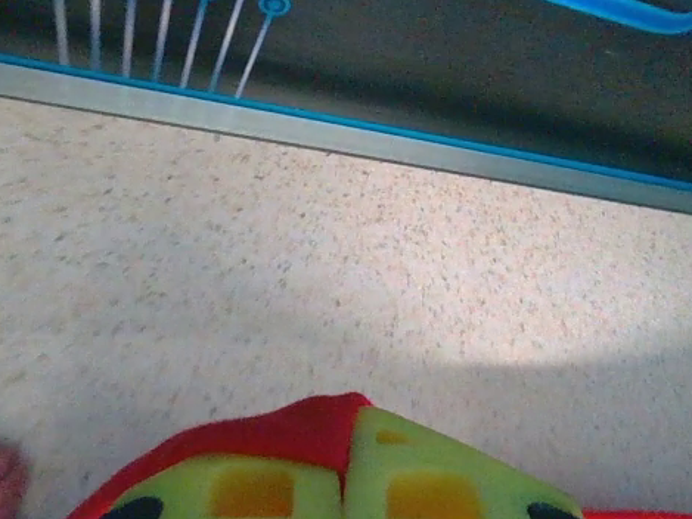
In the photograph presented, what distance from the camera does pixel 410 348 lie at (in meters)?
0.381

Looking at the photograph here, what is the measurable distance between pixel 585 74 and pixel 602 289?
174 millimetres

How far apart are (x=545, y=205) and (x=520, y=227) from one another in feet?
0.114

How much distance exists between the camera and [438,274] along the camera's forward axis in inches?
15.91

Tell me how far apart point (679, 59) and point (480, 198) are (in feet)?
0.515

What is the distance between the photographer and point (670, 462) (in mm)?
441

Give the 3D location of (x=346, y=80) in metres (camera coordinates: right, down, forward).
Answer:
(0.000, -0.121, 0.382)

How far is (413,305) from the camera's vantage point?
1.282 feet

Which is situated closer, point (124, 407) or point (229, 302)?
point (124, 407)

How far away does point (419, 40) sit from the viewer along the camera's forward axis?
0.341 meters

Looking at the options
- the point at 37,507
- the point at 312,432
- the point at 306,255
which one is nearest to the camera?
the point at 312,432

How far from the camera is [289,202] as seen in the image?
1.227 feet

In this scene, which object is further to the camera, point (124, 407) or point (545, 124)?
point (545, 124)

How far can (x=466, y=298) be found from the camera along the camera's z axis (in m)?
0.408

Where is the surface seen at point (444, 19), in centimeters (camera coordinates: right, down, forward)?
(5.7, -13.8, 32.3)

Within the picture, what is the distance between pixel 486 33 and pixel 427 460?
0.316 metres

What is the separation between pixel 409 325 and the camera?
0.385 m

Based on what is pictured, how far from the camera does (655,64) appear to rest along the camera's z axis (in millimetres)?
369

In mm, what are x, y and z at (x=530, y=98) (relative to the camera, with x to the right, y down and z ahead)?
(132, -116, 407)

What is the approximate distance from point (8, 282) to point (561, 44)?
34.7cm

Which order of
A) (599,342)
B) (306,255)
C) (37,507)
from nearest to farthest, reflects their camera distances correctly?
1. (37,507)
2. (306,255)
3. (599,342)

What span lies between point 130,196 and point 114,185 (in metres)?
0.012

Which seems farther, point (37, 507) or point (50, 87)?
point (50, 87)
